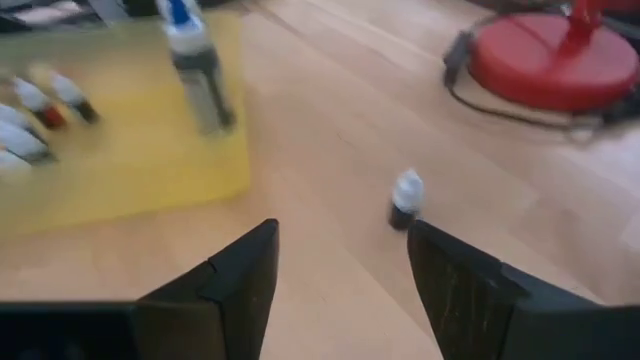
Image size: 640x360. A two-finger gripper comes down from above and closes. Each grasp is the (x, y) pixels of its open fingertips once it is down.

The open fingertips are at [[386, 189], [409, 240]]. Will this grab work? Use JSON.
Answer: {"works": true}

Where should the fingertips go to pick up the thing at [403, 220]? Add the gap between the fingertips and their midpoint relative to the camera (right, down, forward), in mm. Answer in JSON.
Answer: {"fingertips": [[374, 204], [433, 220]], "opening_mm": 39, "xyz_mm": [55, 22, 212]}

